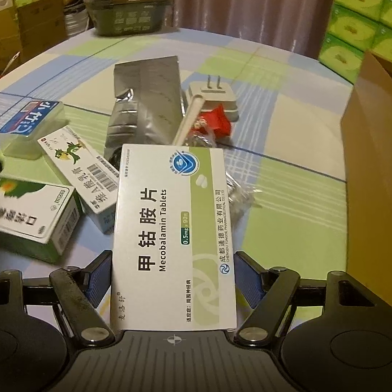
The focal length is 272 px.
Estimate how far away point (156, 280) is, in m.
0.122
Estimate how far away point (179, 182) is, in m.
0.147
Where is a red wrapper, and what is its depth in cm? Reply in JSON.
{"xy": [214, 123], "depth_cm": 28.2}
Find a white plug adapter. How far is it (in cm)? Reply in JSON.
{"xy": [214, 96], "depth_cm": 31.1}
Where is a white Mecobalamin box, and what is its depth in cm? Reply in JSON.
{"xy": [174, 231], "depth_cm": 13.3}
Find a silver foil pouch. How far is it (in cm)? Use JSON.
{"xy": [145, 100], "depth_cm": 25.8}
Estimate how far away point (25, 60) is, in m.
0.968
